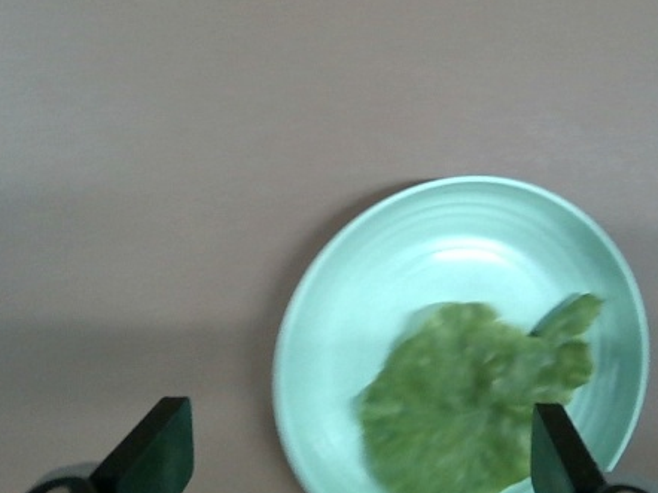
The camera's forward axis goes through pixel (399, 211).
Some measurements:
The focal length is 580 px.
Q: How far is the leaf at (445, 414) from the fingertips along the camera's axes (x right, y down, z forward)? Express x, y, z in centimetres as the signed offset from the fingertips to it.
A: 3.5, 4.4, 13.8
